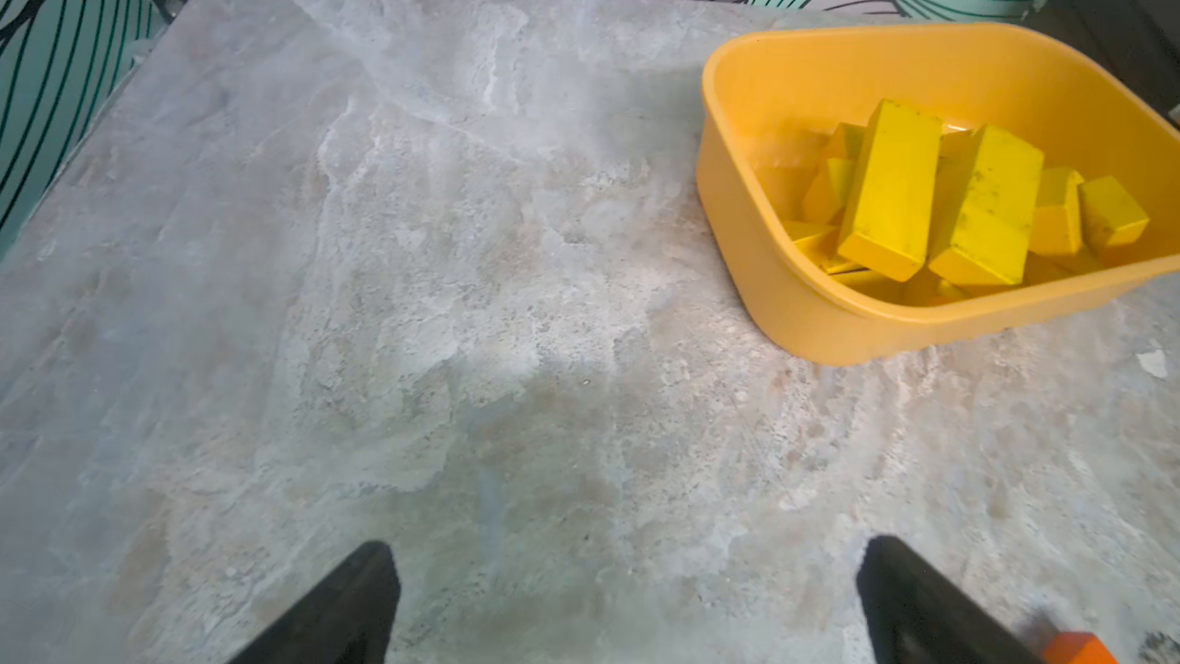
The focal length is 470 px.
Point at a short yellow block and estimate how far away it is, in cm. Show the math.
Position in the image: (1116, 220)
Edge pixels: (1104, 176), (1121, 245)
Size in the image = √((1121 − 1104)² + (245 − 176)²) = 71 px
Physical size ≈ 3.3 cm
Depth = focal length × physical size ÷ size in the image = 470 × 3.3 ÷ 71 = 21.8 cm
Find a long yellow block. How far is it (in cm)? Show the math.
Position in the image: (1055, 232)
Edge pixels: (1055, 255), (1057, 168)
Size in the image = √((1057 − 1055)² + (255 − 168)²) = 87 px
Physical size ≈ 3.9 cm
Depth = focal length × physical size ÷ size in the image = 470 × 3.9 ÷ 87 = 21.1 cm
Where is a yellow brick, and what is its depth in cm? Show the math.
Position in the image: (887, 215)
Edge pixels: (853, 179), (931, 200)
Size in the image = √((931 − 853)² + (200 − 179)²) = 81 px
Physical size ≈ 3.2 cm
Depth = focal length × physical size ÷ size in the image = 470 × 3.2 ÷ 81 = 18.6 cm
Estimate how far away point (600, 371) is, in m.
0.20
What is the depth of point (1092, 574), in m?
0.19
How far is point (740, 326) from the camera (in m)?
0.23
